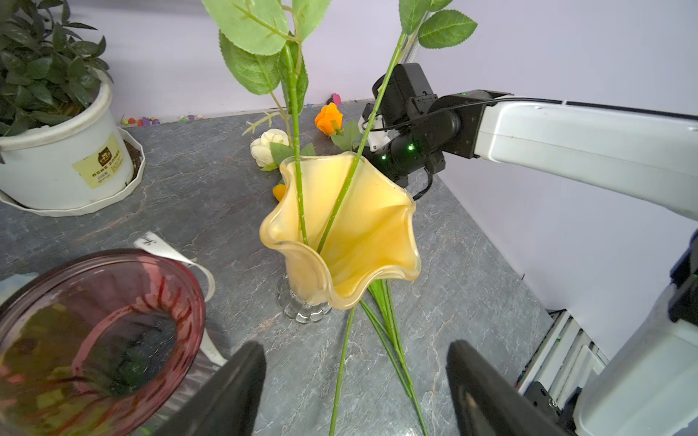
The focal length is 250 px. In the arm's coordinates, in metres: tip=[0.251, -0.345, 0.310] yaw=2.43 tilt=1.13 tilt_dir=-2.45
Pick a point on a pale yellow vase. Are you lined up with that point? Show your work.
Pale yellow vase: pixel (351, 234)
Spot straight below the gripper: (278, 392)
Gap right in the picture ≈ 0.045 m
Gap up in the picture ≈ 0.136 m
Picture right, in the arm's axes = (cos(yaw), sin(yaw)) = (cos(2.43), sin(2.43)) = (-0.757, 0.653)
Picture up, in the arm's axes = (-sin(yaw), cos(yaw)) = (-0.653, -0.757)
Move = gap right × picture right + gap up × picture up = 0.045 × (-0.757, 0.653) + 0.136 × (-0.653, -0.757) = (-0.123, -0.074) m
Goal = tip + move = (0.251, -0.345) + (-0.123, -0.074) = (0.128, -0.419) m
Length of the move = √((-0.123)² + (-0.074)²) = 0.144 m
Lined up (within 0.02 m)? 0.144 ≥ 0.02, so no
